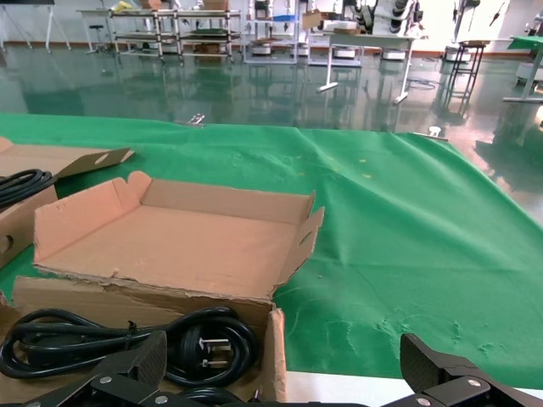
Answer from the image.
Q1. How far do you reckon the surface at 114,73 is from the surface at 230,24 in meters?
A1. 1.82

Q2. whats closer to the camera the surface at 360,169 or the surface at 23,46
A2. surface at 360,169

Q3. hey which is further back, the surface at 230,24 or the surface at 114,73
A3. surface at 230,24

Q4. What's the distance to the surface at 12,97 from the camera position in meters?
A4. 3.35

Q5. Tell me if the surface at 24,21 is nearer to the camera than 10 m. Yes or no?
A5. yes

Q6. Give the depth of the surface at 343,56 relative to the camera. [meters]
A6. 4.37

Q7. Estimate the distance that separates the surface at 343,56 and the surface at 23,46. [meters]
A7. 5.05

